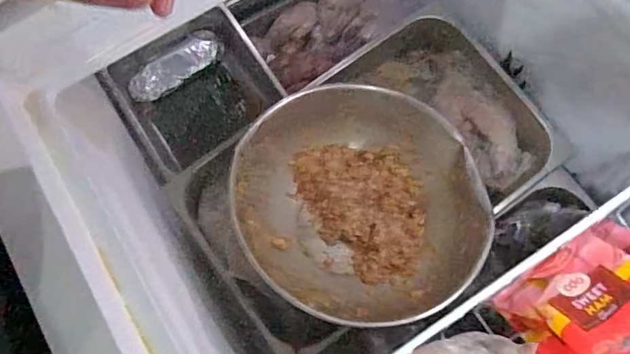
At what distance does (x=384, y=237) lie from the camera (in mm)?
765

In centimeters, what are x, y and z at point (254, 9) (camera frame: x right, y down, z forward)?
(-13.1, -36.6, 116.2)

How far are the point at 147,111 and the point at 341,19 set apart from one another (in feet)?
1.492

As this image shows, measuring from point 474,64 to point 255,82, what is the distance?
0.450m

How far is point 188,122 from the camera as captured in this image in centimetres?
107.6

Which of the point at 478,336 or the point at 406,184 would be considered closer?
the point at 478,336

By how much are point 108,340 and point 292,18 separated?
91.2 centimetres

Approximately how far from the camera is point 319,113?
32.16 inches

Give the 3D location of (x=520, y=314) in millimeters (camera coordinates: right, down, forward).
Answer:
(212, 142, 552)

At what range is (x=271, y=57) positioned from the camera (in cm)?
121.0

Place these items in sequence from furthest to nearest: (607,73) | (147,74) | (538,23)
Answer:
(147,74), (538,23), (607,73)

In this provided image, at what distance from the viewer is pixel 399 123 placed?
0.814 metres

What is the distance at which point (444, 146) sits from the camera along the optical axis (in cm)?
79.4

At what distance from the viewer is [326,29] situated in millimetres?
1174

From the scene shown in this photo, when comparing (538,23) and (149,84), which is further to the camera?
(149,84)

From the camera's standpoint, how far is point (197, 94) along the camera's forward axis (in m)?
1.081

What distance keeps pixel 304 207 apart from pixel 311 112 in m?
0.145

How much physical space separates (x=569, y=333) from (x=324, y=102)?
0.470m

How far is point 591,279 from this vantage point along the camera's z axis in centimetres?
53.1

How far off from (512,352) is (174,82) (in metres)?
0.835

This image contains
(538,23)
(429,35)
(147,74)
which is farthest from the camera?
(147,74)

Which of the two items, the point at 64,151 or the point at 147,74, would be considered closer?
the point at 64,151

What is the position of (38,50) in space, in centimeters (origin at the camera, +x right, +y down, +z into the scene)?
(-25.4, -11.6, 49.1)
